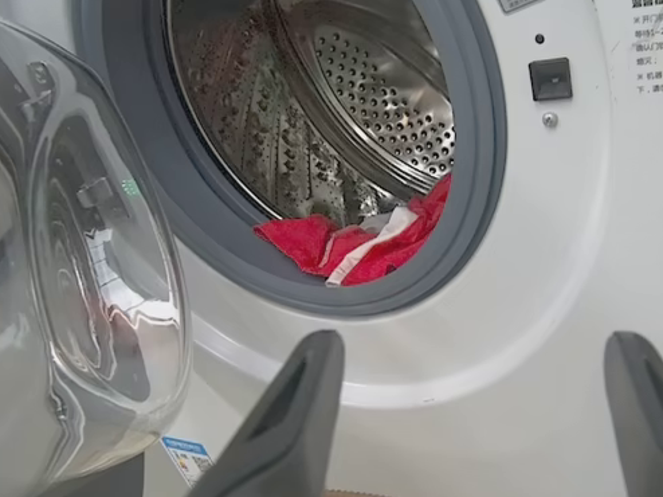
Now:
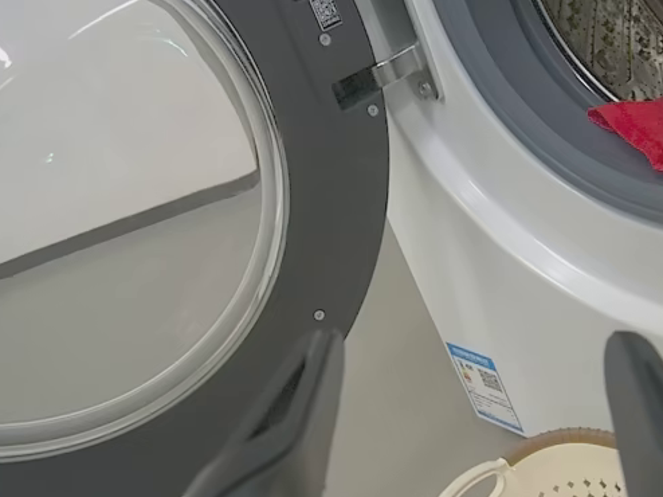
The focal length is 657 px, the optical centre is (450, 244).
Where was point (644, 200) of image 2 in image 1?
[296, 295]
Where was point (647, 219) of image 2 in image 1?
[301, 310]
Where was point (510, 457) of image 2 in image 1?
out of view
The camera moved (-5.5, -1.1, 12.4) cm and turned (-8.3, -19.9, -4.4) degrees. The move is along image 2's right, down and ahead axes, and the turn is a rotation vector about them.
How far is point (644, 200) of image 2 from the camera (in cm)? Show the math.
Same point in image 1: (296, 295)
Lens distortion: small
Without the rotation = (296, 295) rotated by (8.3, 19.9, 4.4) degrees = (528, 196)
Disparity in x = 528 − 644 = -116 px
Pixels from centre = 528 − 450 = 78 px
Depth = (focal length × move right − pixels from centre × move ahead) ÷ disparity = (657 × (-5.5) − 78 × 12.4) ÷ (-116) = (-3613.5 − 967.2) ÷ (-116) = -4580.7 ÷ (-116) = 39.5 cm
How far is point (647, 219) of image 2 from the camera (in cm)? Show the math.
Same point in image 1: (301, 310)
Lens distortion: small
Without the rotation = (301, 310) rotated by (8.3, 19.9, 4.4) degrees = (532, 211)
Disparity in x = 532 − 647 = -115 px
Pixels from centre = 532 − 450 = 82 px
Depth = (focal length × move right − pixels from centre × move ahead) ÷ disparity = (657 × (-5.5) − 82 × 12.4) ÷ (-115) = (-3613.5 − 1016.8) ÷ (-115) = -4630.3 ÷ (-115) = 40.3 cm
